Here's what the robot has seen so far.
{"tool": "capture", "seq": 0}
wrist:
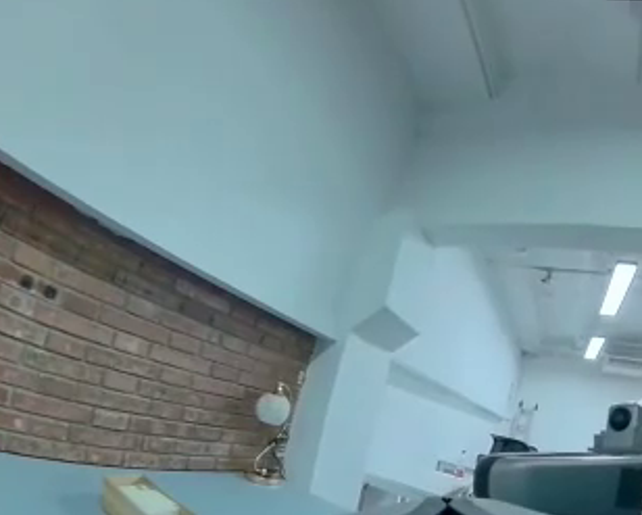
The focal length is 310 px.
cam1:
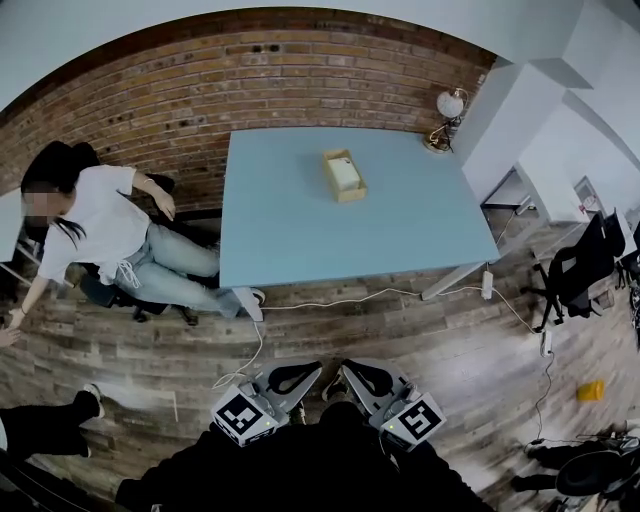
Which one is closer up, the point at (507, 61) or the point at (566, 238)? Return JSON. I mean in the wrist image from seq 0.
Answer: {"value": "point at (566, 238)"}
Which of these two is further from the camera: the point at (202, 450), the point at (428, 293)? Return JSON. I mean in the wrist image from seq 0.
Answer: {"value": "point at (428, 293)"}
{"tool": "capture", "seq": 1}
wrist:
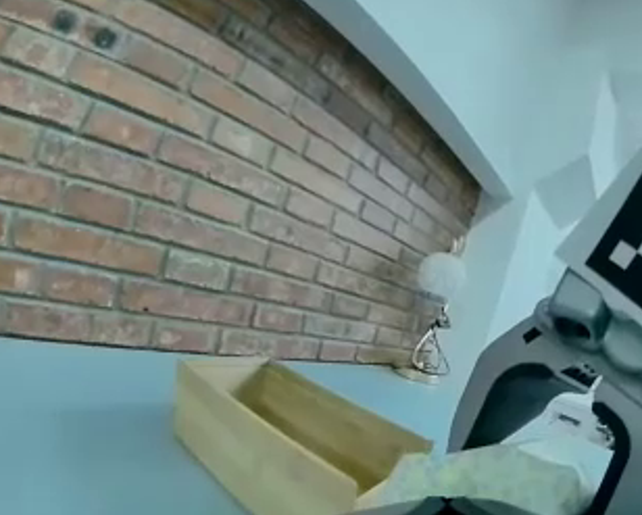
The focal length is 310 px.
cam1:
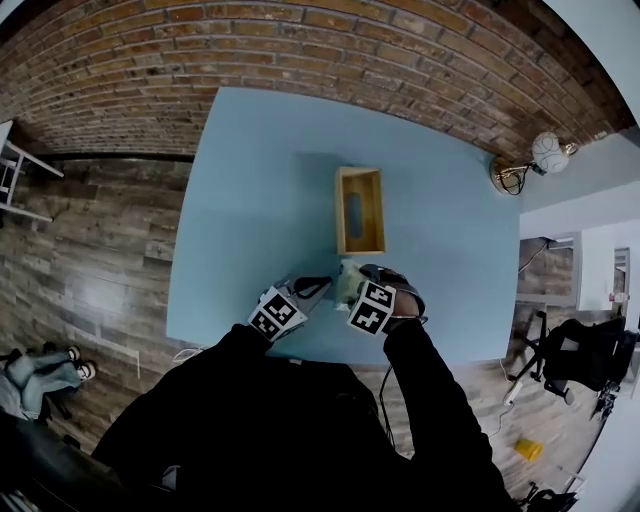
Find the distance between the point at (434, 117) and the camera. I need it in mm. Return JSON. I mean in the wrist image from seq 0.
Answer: {"value_mm": 2001}
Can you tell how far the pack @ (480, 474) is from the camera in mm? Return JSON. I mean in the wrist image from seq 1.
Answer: {"value_mm": 108}
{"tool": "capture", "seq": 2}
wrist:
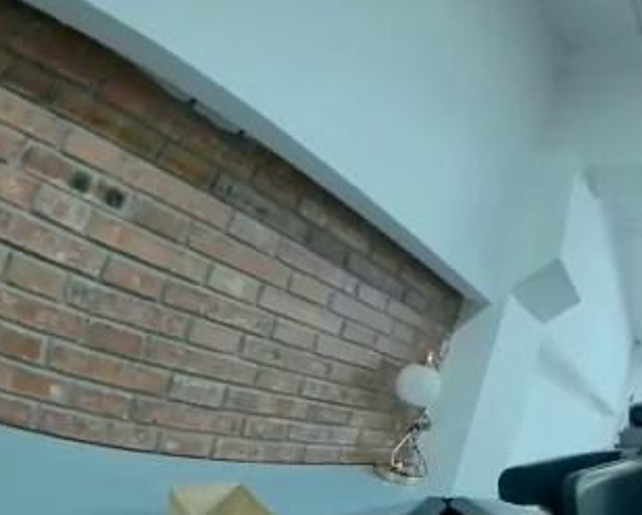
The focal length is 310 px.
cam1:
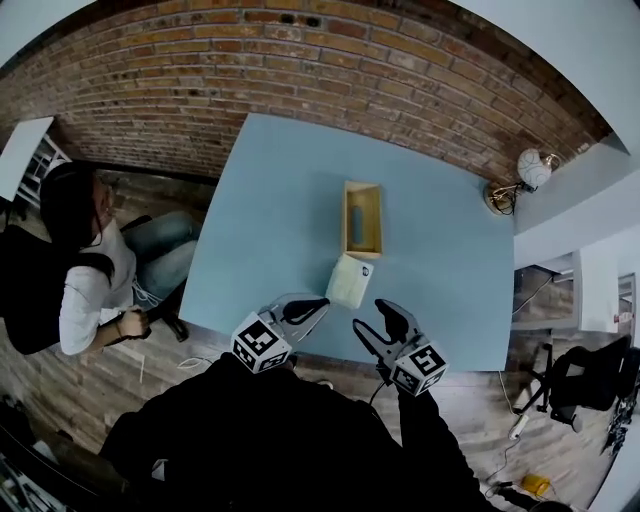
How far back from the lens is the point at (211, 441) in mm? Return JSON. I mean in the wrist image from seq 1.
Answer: {"value_mm": 248}
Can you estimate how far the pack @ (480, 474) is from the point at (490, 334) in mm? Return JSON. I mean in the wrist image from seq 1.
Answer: {"value_mm": 887}
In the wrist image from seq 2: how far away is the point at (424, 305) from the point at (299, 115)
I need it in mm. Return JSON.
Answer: {"value_mm": 668}
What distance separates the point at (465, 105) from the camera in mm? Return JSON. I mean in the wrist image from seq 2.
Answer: {"value_mm": 923}
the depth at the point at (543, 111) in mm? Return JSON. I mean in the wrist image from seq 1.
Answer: {"value_mm": 919}
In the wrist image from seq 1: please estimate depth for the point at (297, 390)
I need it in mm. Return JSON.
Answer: {"value_mm": 335}
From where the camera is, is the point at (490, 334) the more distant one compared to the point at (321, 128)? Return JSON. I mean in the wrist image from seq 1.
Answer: {"value": true}
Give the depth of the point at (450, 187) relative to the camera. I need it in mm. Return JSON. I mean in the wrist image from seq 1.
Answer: {"value_mm": 949}
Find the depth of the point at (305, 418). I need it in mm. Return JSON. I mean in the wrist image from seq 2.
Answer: {"value_mm": 759}
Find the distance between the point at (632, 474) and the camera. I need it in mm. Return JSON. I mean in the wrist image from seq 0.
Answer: {"value_mm": 67}
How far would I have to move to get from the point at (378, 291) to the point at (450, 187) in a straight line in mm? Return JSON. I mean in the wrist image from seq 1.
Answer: {"value_mm": 420}
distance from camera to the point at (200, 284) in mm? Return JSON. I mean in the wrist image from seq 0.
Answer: {"value_mm": 1170}
